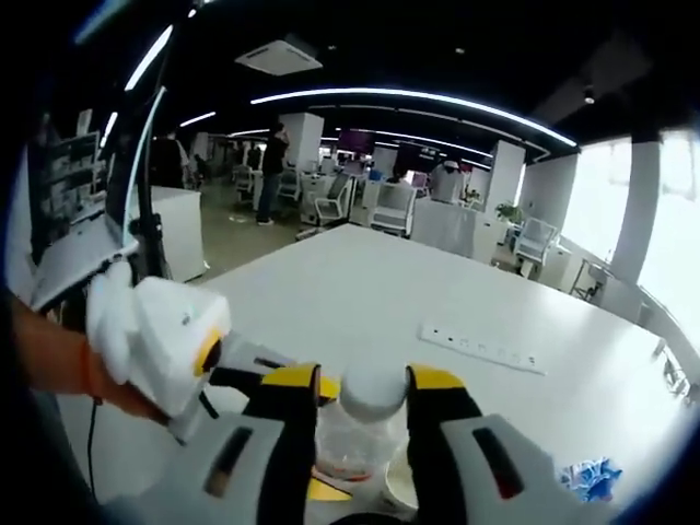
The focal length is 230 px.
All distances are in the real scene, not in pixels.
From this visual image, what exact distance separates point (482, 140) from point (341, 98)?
11.248ft

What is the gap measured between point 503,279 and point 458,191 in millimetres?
1929

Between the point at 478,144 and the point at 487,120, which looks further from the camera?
the point at 478,144

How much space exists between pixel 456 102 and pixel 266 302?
13.157ft

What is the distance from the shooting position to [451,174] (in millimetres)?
2271

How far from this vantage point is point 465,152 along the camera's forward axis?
466.4cm

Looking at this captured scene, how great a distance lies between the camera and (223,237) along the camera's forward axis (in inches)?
101.67

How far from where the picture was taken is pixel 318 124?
492.7 cm

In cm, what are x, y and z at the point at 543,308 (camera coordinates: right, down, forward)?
(59.8, 14.0, 56.8)

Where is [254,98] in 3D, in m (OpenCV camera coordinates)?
(-2.346, -3.714, 3.693)

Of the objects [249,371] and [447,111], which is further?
[447,111]

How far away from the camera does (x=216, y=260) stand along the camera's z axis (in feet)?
6.590

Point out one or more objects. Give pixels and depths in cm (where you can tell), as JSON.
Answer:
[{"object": "crumpled blue wrapper", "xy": [591, 478]}, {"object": "power strip", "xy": [483, 349], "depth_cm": 38.3}]

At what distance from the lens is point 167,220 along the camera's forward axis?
1.243 metres

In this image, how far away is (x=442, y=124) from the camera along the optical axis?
14.263ft

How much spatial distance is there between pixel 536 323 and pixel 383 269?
1.564ft

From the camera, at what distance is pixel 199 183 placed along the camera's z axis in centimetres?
400.7

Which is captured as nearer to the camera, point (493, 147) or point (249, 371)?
point (249, 371)
